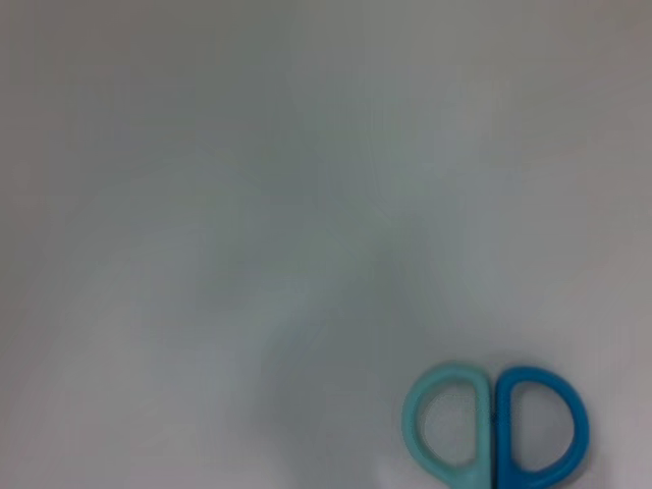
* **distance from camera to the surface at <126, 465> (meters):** 0.199
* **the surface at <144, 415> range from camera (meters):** 0.199
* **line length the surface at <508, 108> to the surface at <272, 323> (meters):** 0.101
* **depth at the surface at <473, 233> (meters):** 0.193
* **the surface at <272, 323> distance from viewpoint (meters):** 0.197
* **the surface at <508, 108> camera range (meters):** 0.194
